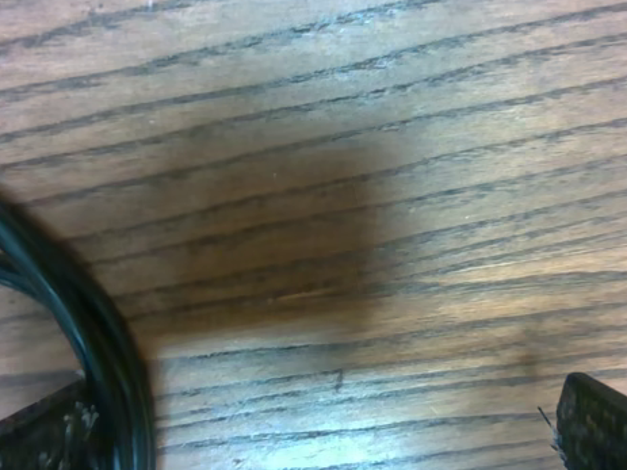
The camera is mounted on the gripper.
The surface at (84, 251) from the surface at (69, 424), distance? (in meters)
About 0.035 meters

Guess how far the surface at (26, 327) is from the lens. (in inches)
About 3.9 inches

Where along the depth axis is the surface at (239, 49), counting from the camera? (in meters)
About 0.090 meters

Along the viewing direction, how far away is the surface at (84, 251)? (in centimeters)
About 9.6 centimeters

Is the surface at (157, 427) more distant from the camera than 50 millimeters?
Yes

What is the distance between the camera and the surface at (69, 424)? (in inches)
About 3.1 inches

